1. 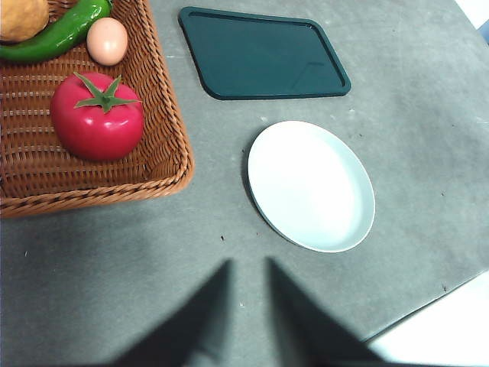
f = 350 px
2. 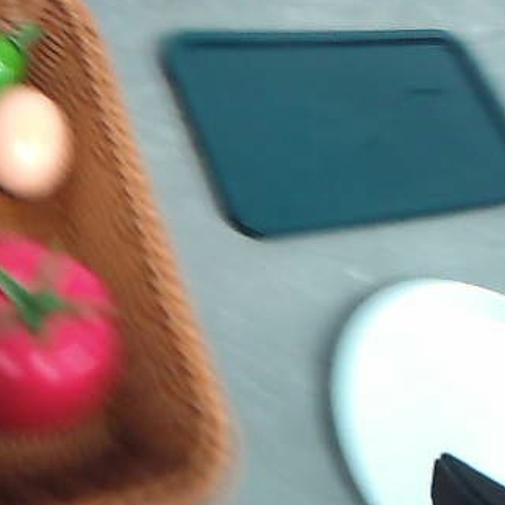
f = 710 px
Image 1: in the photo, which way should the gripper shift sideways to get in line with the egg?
Left
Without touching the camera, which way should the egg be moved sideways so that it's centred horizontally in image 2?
Right
